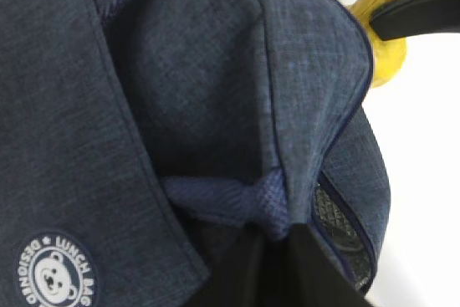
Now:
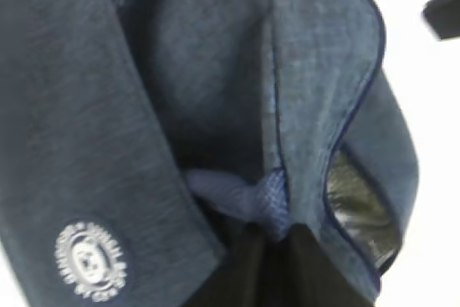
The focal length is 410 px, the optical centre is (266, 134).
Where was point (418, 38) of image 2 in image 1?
hidden
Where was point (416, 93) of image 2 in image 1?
[390, 114]
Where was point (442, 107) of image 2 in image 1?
[415, 128]
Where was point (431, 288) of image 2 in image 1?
[402, 306]
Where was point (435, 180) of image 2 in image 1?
[407, 199]
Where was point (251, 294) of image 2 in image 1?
on the gripper
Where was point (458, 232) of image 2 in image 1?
[429, 251]
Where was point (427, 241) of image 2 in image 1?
[399, 260]
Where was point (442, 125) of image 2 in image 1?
[414, 146]
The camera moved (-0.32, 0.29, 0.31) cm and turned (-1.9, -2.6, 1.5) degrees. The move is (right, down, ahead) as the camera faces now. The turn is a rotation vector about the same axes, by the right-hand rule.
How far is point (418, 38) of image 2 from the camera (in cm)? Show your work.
Same point in image 1: hidden, so can't triangulate
Depth ≈ 37.7 cm
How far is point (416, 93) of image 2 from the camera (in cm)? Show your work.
Same point in image 1: (390, 114)
Lens distortion: small
With the camera's turn undone = (390, 114) rotated by (1.9, 2.6, -1.5) degrees = (410, 96)
Shift in x = 410 - 416 = -6 px, too small to triangulate
Depth ≈ 36.8 cm
